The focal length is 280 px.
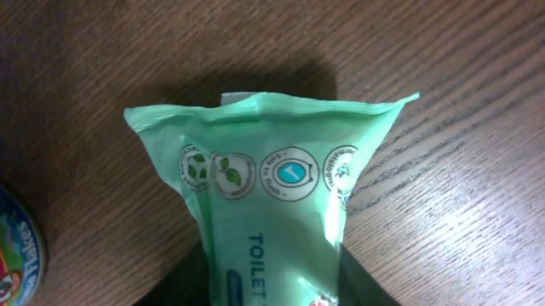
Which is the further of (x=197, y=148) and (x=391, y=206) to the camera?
(x=391, y=206)

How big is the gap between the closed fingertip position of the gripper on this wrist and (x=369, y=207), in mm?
45

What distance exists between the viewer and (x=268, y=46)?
98 millimetres

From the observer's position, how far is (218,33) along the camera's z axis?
0.097 meters

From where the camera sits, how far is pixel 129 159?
0.106 metres

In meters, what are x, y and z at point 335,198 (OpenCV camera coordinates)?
(0.017, 0.012, 0.072)

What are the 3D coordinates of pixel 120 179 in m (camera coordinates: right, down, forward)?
(-0.059, 0.011, 0.108)

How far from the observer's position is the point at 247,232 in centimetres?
7.3

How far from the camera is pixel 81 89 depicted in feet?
0.330

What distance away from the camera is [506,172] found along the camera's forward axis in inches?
4.28

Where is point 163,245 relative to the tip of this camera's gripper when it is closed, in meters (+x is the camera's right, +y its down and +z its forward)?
(-0.044, 0.004, 0.019)

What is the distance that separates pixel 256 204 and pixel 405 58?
7.7cm

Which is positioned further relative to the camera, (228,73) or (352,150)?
(228,73)

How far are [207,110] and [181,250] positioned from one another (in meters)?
0.065

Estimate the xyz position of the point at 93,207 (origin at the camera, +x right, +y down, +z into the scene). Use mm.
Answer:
(-71, 22, 110)

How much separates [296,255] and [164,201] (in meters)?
0.062

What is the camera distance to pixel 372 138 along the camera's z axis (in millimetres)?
75

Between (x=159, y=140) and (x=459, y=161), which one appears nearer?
(x=159, y=140)

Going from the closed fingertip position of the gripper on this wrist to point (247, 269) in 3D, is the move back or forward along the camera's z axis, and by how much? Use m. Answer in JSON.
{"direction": "back", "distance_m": 0.021}

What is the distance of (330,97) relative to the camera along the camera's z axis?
0.334 ft

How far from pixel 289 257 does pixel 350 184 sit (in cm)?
2.6

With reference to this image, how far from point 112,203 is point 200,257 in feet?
0.179

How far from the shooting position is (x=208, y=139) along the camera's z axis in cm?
7.9

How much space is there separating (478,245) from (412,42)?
8.8cm

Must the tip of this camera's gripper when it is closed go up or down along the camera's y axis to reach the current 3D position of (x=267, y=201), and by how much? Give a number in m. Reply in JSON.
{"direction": "up", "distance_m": 0.022}
